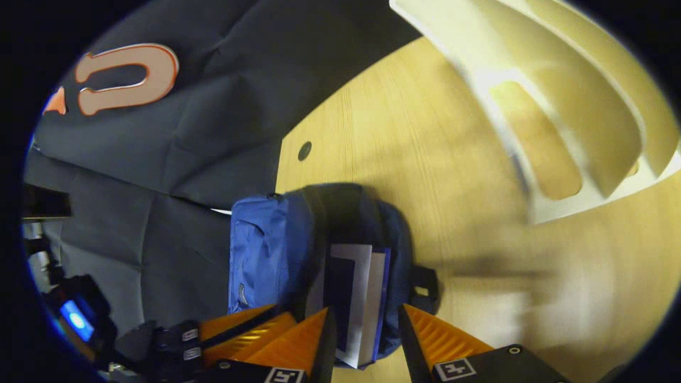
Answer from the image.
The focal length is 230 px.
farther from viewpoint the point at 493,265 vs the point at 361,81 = point at 361,81
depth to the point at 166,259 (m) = 0.610
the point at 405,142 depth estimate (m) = 0.320
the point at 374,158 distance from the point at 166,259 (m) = 0.795
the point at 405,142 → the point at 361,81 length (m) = 0.239
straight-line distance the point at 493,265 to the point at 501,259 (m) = 0.011
